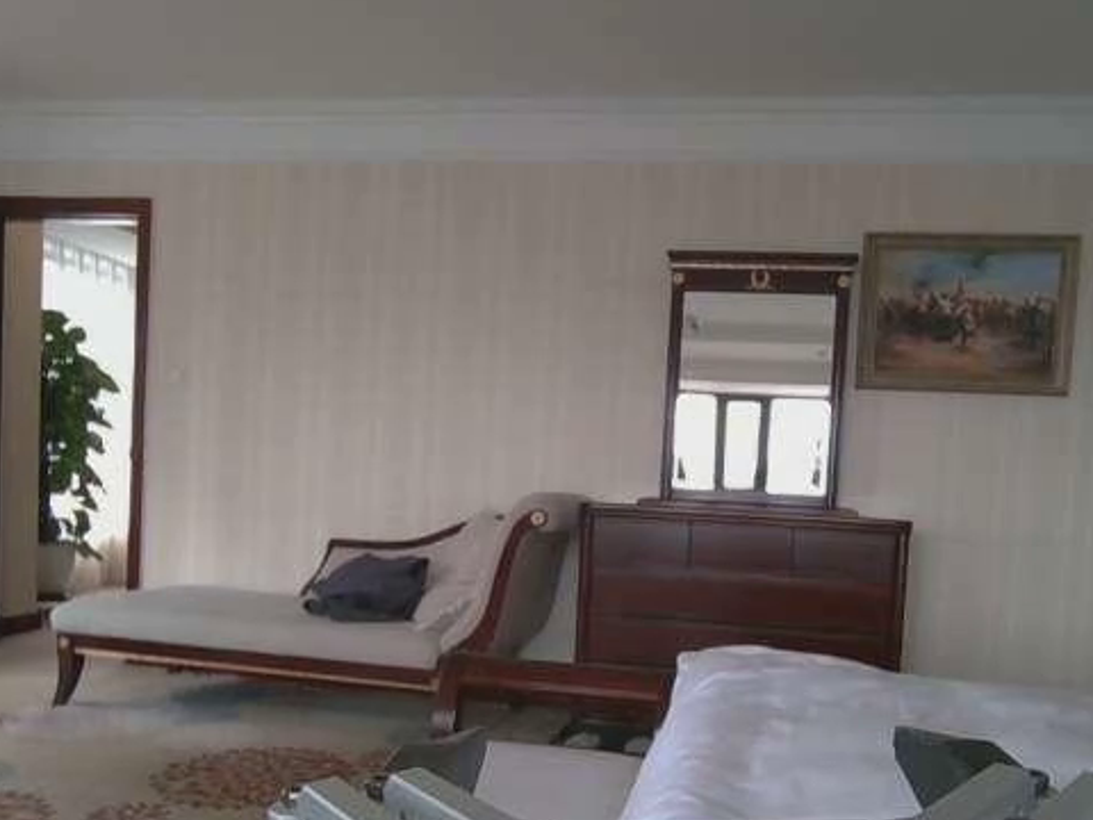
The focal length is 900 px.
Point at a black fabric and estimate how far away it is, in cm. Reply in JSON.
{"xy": [370, 591], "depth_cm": 330.2}
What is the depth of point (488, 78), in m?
3.493
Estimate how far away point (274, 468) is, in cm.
394.6
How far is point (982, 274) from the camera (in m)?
3.483
